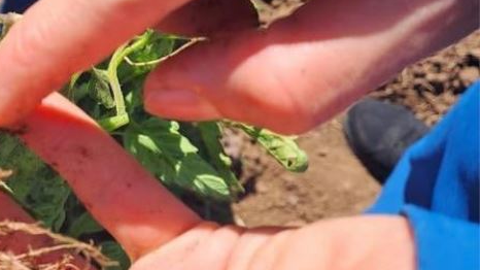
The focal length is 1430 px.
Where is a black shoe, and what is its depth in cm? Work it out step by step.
Pixel: (381, 134)
Edge pixels: (349, 109), (404, 153)
Span in the image = √((404 − 349)² + (153 − 109)²) = 70 px
Actual span ≈ 4.0 cm
Distance from the camera = focal length × actual span / span in the image = 1430 × 4.0 / 70 = 81.7 cm
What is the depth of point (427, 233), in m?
0.39
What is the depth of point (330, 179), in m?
0.83
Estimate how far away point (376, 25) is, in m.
0.41
